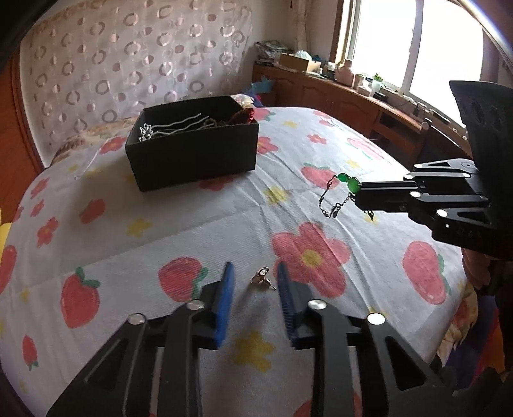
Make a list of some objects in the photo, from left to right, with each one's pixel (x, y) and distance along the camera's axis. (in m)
- black box: [158, 162], 0.161 m
- small metal earring: [259, 277], 0.131 m
- cardboard box: [287, 60], 1.363 m
- wooden cabinet: [287, 91], 1.529 m
- wooden cabinet: [312, 97], 1.338 m
- pink vase: [344, 75], 1.184 m
- wooden cabinet: [361, 117], 1.070 m
- clear bottle: [377, 81], 1.054 m

